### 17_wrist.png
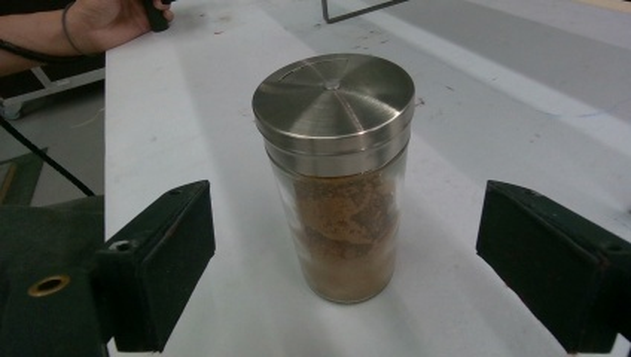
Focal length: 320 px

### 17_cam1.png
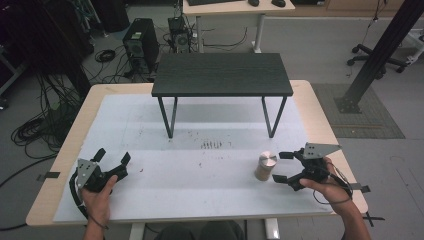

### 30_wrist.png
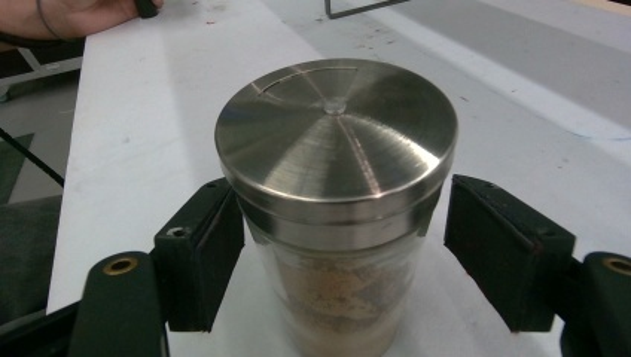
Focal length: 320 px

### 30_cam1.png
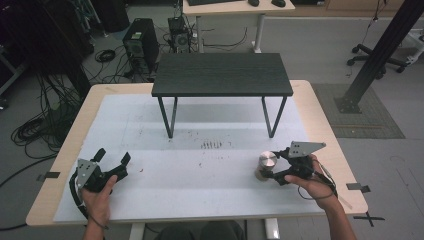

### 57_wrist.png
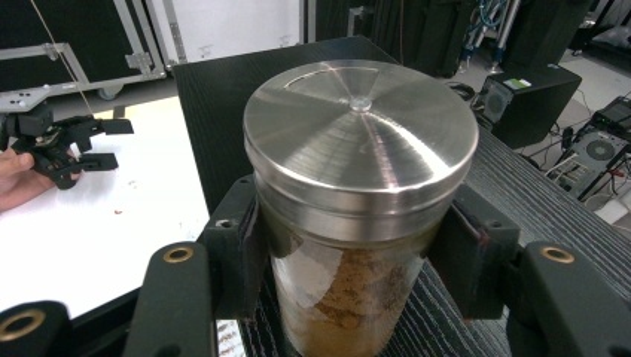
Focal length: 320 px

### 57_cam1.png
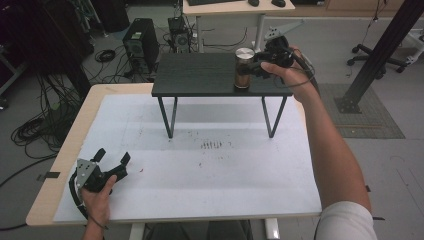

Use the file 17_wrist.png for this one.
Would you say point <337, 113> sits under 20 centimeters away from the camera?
Yes.
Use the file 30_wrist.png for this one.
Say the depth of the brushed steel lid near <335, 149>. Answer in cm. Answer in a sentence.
I'd say 5.9 centimeters.
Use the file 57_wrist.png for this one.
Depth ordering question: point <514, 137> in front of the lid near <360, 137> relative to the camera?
No.
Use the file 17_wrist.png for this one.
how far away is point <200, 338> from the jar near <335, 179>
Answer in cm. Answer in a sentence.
I'd say 11.1 centimeters.
